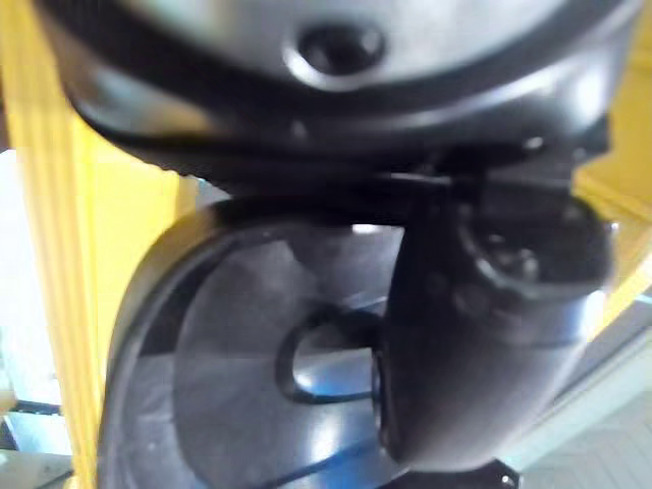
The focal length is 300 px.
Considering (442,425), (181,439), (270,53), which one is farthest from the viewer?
(181,439)

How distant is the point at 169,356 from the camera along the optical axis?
0.267 ft

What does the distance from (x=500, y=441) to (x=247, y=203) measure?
7.7 centimetres

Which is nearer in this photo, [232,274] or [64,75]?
[64,75]

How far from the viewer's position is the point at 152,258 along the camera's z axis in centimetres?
7.6

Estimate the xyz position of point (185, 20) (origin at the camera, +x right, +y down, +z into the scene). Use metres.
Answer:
(-0.020, -0.032, 0.040)

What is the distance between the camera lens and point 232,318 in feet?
0.280

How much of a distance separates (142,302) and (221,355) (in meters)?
0.028

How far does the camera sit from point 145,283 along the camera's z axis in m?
0.072

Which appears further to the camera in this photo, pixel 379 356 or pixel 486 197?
pixel 379 356

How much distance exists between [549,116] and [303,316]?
0.246ft

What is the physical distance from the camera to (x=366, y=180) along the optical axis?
6.3cm

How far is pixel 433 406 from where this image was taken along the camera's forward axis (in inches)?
2.38

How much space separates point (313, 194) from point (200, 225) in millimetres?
29

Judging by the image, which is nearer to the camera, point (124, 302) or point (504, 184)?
point (504, 184)

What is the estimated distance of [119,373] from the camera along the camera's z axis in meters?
0.073

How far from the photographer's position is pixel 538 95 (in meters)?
0.044

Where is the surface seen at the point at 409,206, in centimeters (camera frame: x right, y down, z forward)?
(1.6, -1.2, 6.7)

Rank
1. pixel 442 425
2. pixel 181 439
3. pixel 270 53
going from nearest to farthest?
1. pixel 270 53
2. pixel 442 425
3. pixel 181 439

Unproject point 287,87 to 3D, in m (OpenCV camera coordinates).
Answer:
(-0.008, -0.025, 0.044)

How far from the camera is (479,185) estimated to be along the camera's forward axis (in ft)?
0.160

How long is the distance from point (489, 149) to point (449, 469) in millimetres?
71
